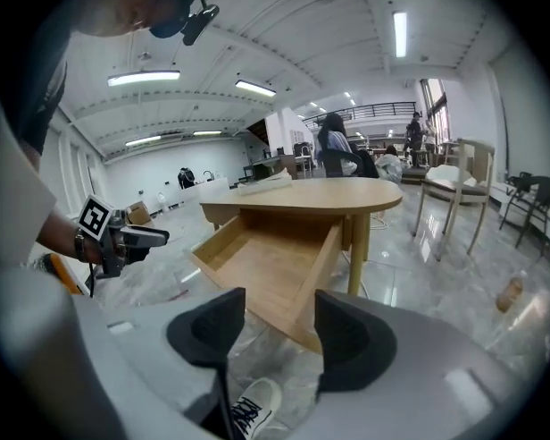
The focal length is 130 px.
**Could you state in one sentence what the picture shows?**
The picture shows a wide-angle view from a gripper facing a wooden table with its drawer pulled open in a large, bright room.

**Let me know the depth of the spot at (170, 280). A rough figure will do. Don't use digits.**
eighty centimetres

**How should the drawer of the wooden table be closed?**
Push its front gently inward.

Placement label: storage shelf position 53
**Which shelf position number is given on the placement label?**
The label gives shelf position 53.

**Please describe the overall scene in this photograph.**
The photograph shows a spacious indoor room with white walls, ceiling lights and a floor that appears to be covered in clear plastic sheeting. A light wooden table with an open, empty drawer stands in the centre, with chairs and several people around the room. Dark gripper jaws are visible in the foreground, and a person at the left has a similar device with a square black-and-white marker.

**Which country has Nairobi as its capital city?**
Nairobi is the capital city of Kenya.

